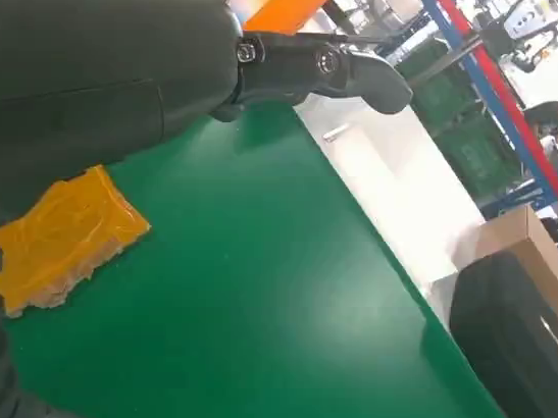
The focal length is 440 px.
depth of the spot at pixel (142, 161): 0.387m
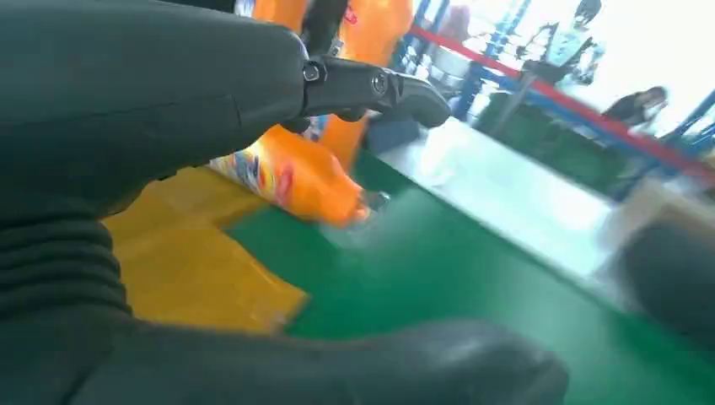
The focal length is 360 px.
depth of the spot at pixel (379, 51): 0.405m
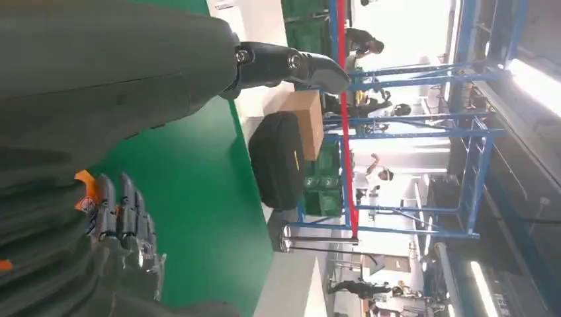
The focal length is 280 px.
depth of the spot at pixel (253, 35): 0.843m
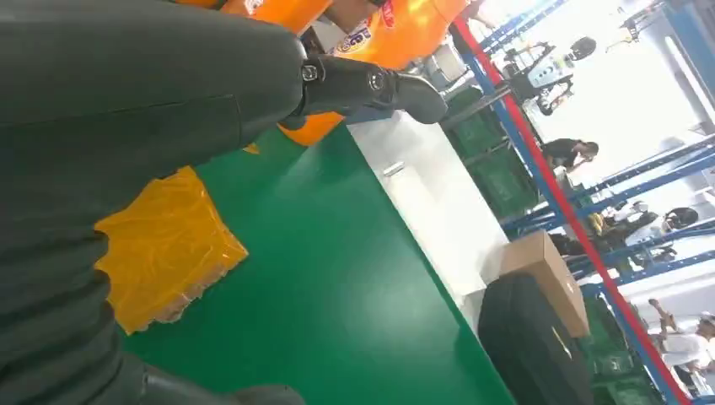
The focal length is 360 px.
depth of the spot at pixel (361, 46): 0.406m
